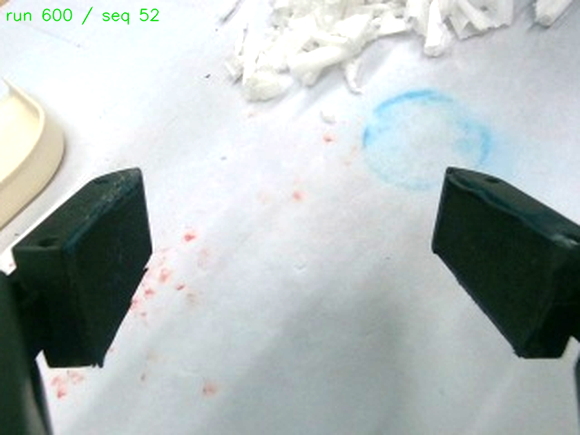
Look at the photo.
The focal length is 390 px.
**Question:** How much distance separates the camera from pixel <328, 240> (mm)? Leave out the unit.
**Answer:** 140

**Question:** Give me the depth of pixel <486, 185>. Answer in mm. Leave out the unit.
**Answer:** 85

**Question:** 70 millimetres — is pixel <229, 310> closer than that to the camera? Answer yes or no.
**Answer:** no

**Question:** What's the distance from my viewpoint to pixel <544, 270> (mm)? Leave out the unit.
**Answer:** 71

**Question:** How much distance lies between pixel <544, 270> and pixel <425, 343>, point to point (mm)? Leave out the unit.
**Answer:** 53

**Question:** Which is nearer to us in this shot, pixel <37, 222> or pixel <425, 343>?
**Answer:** pixel <425, 343>

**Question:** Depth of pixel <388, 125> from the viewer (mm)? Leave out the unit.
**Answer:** 160

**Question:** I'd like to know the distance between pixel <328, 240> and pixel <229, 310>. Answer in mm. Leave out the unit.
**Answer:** 43

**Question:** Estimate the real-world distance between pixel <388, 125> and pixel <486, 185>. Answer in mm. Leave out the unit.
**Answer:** 80

